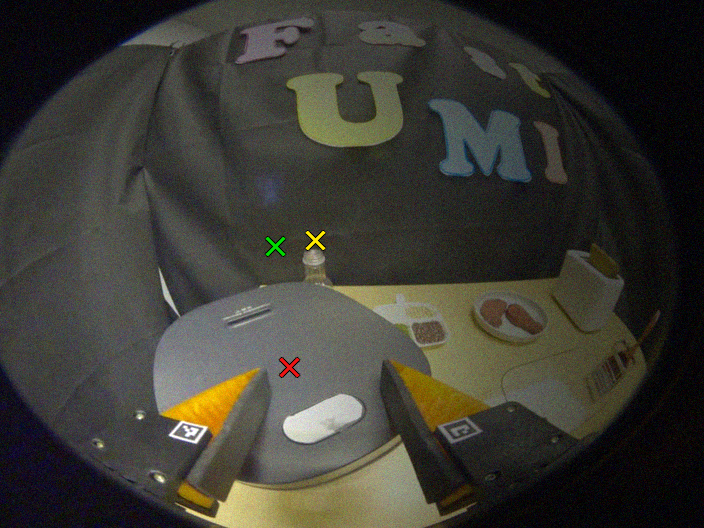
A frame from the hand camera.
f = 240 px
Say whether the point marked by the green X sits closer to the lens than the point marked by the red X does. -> no
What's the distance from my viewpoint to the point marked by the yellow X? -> 70.5 cm
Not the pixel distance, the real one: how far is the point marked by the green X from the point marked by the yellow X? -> 13.1 cm
